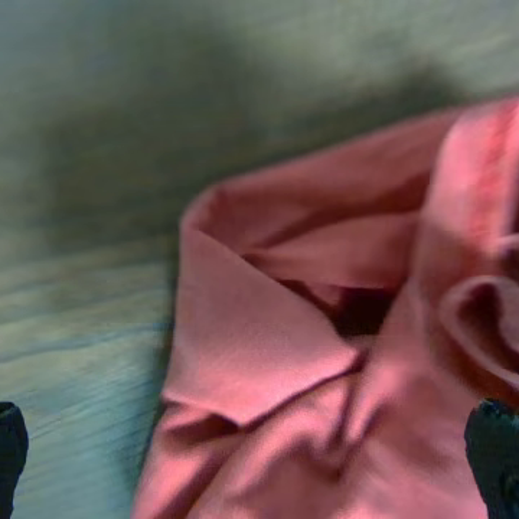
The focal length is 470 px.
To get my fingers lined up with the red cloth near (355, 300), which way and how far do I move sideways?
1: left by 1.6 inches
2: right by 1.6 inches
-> 2: right by 1.6 inches
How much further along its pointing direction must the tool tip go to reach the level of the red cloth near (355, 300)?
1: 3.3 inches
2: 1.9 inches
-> 1: 3.3 inches
